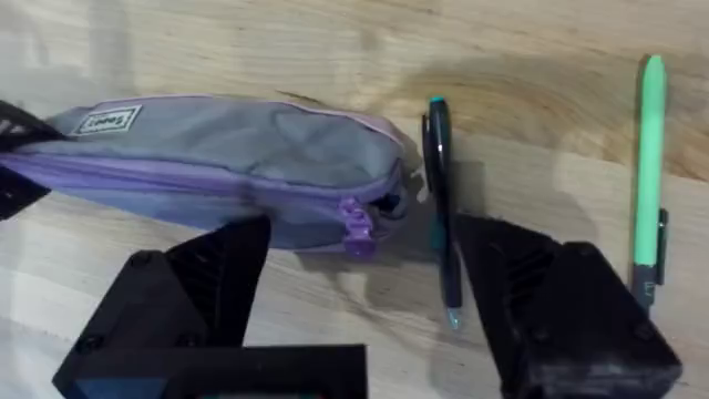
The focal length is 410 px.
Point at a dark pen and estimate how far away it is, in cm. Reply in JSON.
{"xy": [437, 123], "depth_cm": 23.5}
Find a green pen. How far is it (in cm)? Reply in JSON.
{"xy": [648, 265], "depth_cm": 22.6}
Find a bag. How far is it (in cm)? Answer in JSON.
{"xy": [201, 161], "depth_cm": 19.5}
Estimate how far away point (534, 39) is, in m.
0.227
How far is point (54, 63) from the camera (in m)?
0.290
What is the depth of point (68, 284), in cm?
32.1
